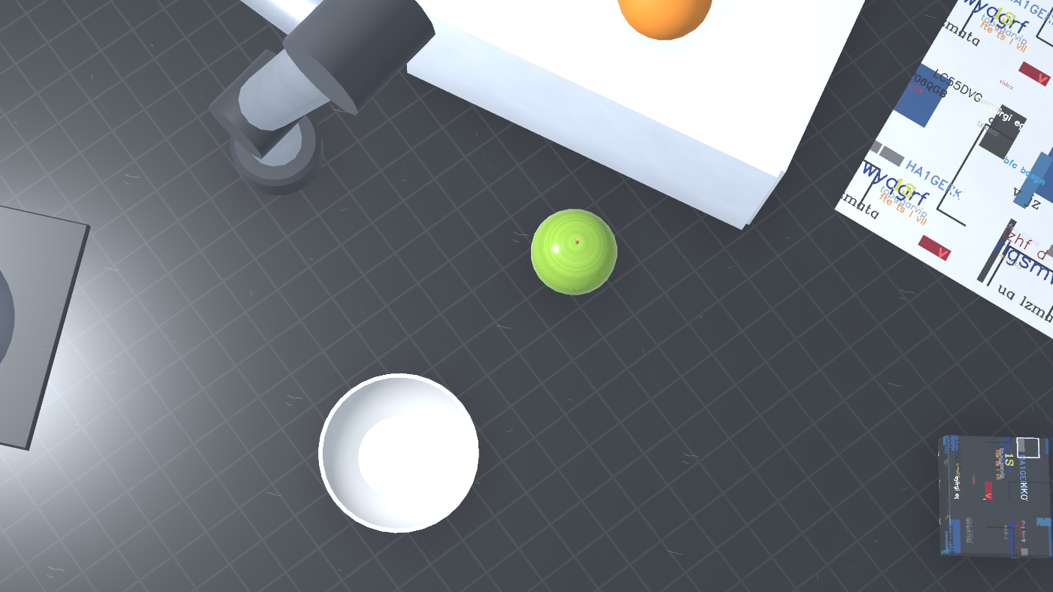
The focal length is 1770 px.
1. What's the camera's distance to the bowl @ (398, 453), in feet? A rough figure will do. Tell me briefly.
The bowl @ (398, 453) sits about 4 ft away.
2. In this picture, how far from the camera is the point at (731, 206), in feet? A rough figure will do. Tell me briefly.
Around 4 ft.
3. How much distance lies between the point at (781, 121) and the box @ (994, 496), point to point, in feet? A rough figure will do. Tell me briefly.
1 ft or so.
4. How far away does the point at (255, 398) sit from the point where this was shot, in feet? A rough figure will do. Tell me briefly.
The camera is 4 ft from the point at (255, 398).
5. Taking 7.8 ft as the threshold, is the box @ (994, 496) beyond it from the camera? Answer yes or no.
no
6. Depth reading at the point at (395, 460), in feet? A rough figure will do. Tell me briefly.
About 4 ft from the camera.
